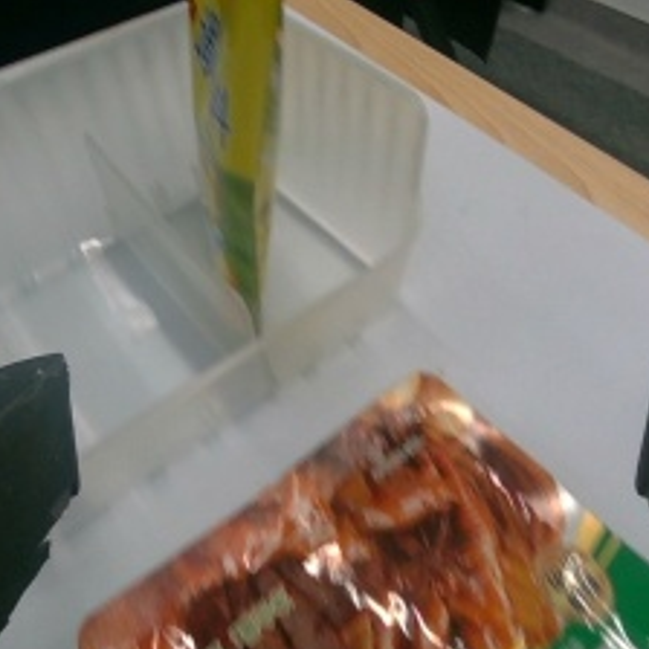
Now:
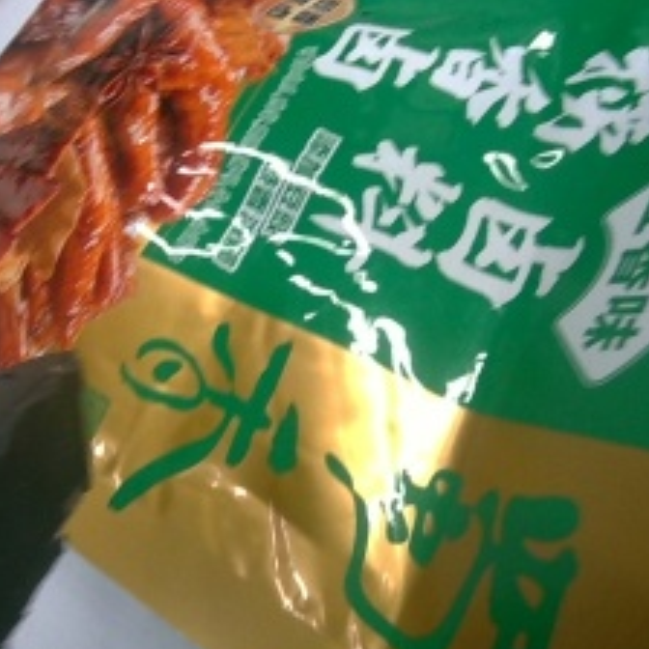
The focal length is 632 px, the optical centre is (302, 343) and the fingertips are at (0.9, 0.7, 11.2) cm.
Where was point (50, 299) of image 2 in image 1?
out of view
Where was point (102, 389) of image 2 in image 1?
out of view
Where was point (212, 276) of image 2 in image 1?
out of view
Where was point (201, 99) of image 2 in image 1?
[484, 640]
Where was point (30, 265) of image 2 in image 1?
out of view
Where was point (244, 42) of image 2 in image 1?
[526, 600]
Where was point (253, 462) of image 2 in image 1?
out of view
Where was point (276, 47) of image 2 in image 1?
[552, 625]
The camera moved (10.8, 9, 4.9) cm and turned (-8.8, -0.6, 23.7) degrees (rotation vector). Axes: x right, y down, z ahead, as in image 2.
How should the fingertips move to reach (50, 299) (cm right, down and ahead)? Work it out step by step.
In image 1: out of view, so can't triangulate
Depth ≈ 14.4 cm
Right of the camera = (x - centre x) · depth / focal length = (50 - 302) · 14.4 / 632 = -5.7 cm
Down from the camera = (y - centre y) · depth / focal length = (299 - 343) · 14.4 / 632 = -1.0 cm
From the fingertips = (right, down, depth) - fingertips = (-5.7, -1.0, 14.4) - (0.9, 0.7, 11.2) = (-6.6, -1.7, 3.2) cm
Between the fingers? no
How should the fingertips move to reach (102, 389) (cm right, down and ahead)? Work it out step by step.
In image 1: out of view, so can't triangulate
Depth ≈ 13.3 cm
Right of the camera = (x - centre x) · depth / focal length = (102 - 302) · 13.3 / 632 = -4.2 cm
Down from the camera = (y - centre y) · depth / focal length = (389 - 343) · 13.3 / 632 = 1.0 cm
From the fingertips = (right, down, depth) - fingertips = (-4.2, 1.0, 13.3) - (0.9, 0.7, 11.2) = (-5.1, 0.3, 2.1) cm
Between the fingers? no
